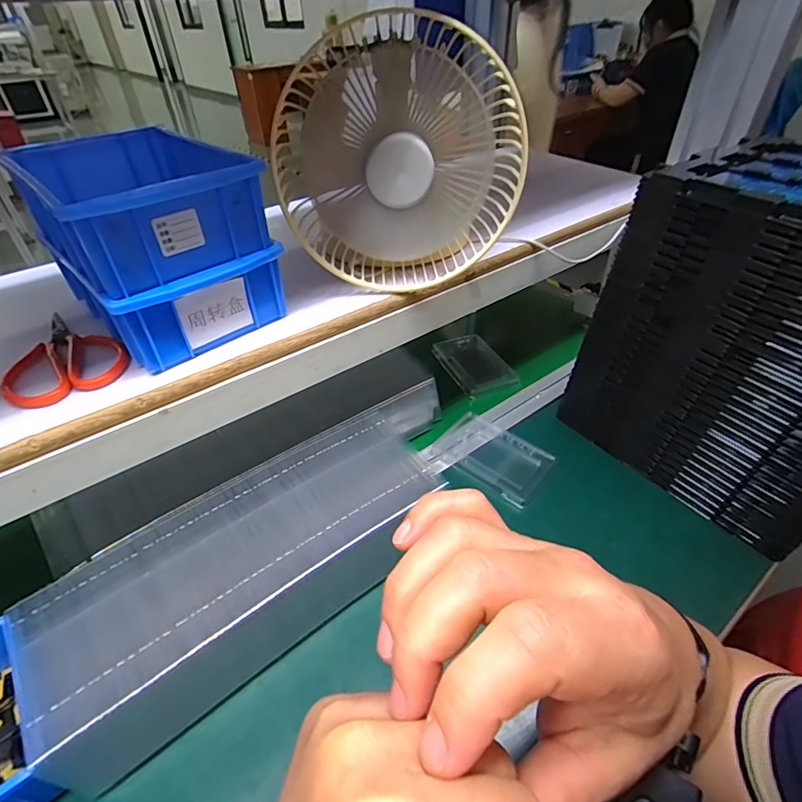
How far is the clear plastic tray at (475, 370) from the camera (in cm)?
70.4
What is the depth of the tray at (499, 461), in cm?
57.3
